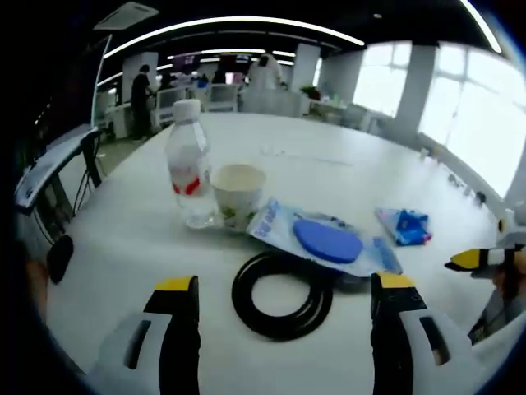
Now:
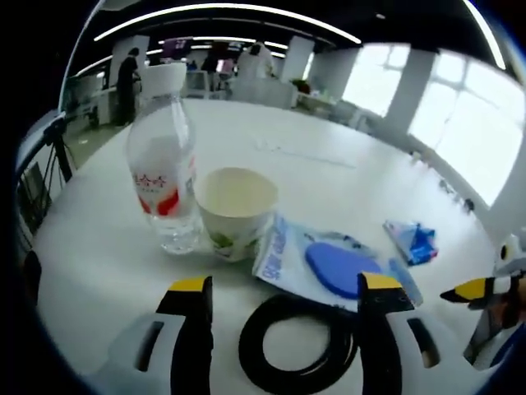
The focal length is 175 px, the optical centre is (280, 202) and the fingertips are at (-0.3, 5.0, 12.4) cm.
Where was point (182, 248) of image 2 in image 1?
[200, 223]
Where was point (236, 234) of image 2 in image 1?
[237, 206]
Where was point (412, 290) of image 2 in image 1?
[393, 262]
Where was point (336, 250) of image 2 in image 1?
[322, 227]
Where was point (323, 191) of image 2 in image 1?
[318, 184]
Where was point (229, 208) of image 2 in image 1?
[231, 186]
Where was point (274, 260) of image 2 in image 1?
[265, 226]
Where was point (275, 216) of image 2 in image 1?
[270, 199]
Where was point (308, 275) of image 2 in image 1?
[294, 241]
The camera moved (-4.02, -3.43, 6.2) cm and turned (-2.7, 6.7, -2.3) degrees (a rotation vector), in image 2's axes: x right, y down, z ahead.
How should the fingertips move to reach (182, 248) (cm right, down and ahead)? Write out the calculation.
Same point in image 1: (200, 223)
Lens distortion: too large to triangulate
Estimated depth: about 16.1 cm
Right of the camera: about -10.4 cm
Down from the camera: about 4.8 cm
Offset = (right, down, depth) - fingertips = (-10.4, 4.8, 16.1) - (-0.3, 5.0, 12.4) = (-10.1, -0.2, 3.7) cm
Is that point where the fingertips would close? no
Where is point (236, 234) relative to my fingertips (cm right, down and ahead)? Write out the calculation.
Same point in image 1: (237, 206)
Lens distortion: small
Without the rotation = (237, 206) rotated by (2.7, -6.7, 2.3) degrees = (215, 196)
Parallax in y = 196 - 234 = -38 px
Pixels from centre = 196 - 202 = -6 px
Depth = (focal length * move down - pixels from centre * move ahead) / parallax = (175 * (-3.43) - (-6) * 6.2) / (-38) = (-600.25 - (-37.2)) / (-38) = -563.05 / (-38) = 14.8 cm
Right of the camera: about -3.9 cm
Down from the camera: about 2.8 cm
Offset = (right, down, depth) - fingertips = (-3.9, 2.8, 14.8) - (-0.3, 5.0, 12.4) = (-3.6, -2.2, 2.4) cm
Is that point where the fingertips would close? no
